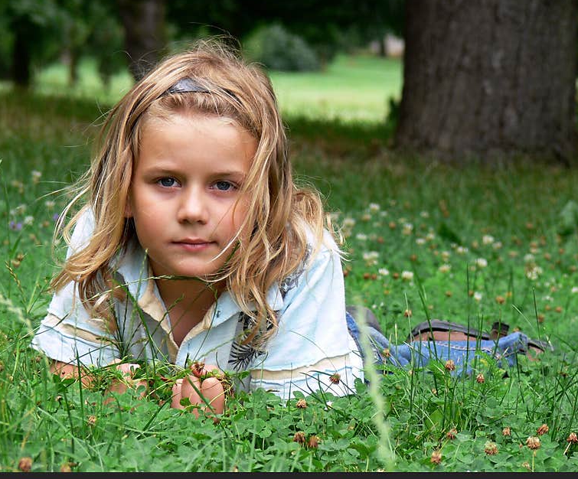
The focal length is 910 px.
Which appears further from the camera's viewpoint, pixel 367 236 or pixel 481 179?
pixel 481 179

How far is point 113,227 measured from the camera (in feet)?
10.4

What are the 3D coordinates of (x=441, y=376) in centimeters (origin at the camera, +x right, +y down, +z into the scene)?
(48, 43, 287)

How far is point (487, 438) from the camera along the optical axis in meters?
2.58

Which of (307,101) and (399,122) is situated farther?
(307,101)

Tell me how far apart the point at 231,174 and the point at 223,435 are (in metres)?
0.92

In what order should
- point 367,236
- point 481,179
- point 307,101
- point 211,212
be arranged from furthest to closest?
point 307,101 → point 481,179 → point 367,236 → point 211,212

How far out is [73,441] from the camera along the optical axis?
2.21 metres

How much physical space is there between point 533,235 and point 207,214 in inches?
148

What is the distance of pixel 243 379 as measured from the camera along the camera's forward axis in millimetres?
3242

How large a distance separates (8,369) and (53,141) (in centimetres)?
583

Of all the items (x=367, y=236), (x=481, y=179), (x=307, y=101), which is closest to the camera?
(x=367, y=236)

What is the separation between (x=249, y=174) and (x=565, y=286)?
272 cm

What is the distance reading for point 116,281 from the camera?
10.4 feet

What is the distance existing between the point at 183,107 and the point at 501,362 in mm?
1585

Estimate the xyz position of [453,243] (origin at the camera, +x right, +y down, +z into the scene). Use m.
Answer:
(1.05, 0.03, 5.78)

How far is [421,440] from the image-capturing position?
257 cm

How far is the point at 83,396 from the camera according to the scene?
8.30ft

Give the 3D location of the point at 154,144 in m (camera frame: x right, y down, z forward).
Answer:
(-0.44, -0.31, 2.97)

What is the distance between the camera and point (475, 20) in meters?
8.50

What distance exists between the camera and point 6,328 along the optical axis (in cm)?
320

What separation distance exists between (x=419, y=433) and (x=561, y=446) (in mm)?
426

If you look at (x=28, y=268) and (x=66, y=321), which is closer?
(x=66, y=321)
